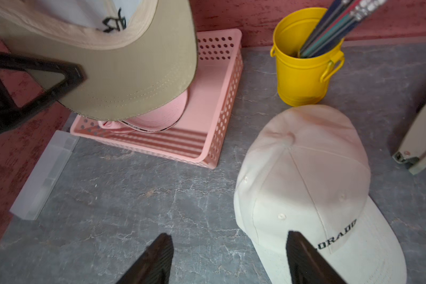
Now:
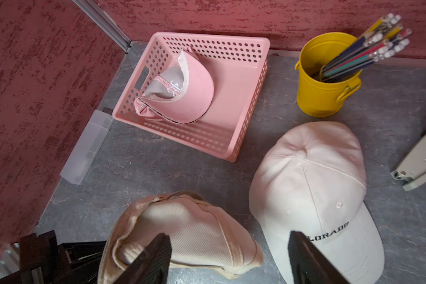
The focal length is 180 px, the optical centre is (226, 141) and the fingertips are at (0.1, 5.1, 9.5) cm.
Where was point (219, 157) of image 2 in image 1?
[196, 163]
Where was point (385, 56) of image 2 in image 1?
[368, 10]
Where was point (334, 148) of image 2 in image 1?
[326, 128]
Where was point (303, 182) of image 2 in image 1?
[295, 174]
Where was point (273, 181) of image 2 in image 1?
[259, 178]
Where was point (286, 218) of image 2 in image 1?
[280, 224]
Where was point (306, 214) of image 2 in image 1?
[303, 215]
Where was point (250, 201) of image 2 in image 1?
[236, 211]
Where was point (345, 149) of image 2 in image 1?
[338, 128]
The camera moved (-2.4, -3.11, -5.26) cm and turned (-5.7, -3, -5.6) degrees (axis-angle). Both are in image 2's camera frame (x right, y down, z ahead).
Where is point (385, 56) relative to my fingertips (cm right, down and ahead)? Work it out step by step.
In image 1: (368, 10)
Lens distortion: small
Without the rotation = (368, 10) rotated by (5.7, 3, 5.6) degrees = (412, -10)
Parallax in y = -10 - 56 = -66 px
Pixels from centre = -10 - 141 = -151 px
Depth = (focal length × move down - pixels from centre × move ahead) / parallax = (180 × (-3.11) - (-151) × (-5.26)) / (-66) = (-559.8 - 794.26) / (-66) = -1354.06 / (-66) = 20.5 cm
Right of the camera ≈ 18.2 cm
Down from the camera ≈ -9.0 cm
From the fingertips = (right, down, depth) - fingertips = (18.2, -9.0, 20.5) - (0.1, 5.1, 9.5) = (18.1, -14.1, 11.0) cm
Between the fingers? no
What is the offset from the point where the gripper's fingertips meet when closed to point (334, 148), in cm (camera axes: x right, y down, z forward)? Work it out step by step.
In image 1: (326, 128)
Lens distortion: small
Without the rotation = (326, 128) rotated by (5.7, 3, 5.6) degrees = (341, 120)
Parallax in y = 120 - 148 = -28 px
Pixels from centre = 120 - 141 = -21 px
Depth = (focal length × move down - pixels from centre × move ahead) / parallax = (180 × (-3.11) - (-21) × (-5.26)) / (-28) = (-559.8 - 110.46) / (-28) = -670.26 / (-28) = 23.9 cm
Right of the camera = (x - centre x) × depth / focal length = (334 - 226) × 23.9 / 180 = 14.3 cm
Down from the camera = (y - centre y) × depth / focal length = (148 - 141) × 23.9 / 180 = 0.9 cm
From the fingertips = (right, down, depth) - fingertips = (14.3, 0.9, 23.9) - (0.1, 5.1, 9.5) = (14.2, -4.2, 14.4) cm
Between the fingers? no
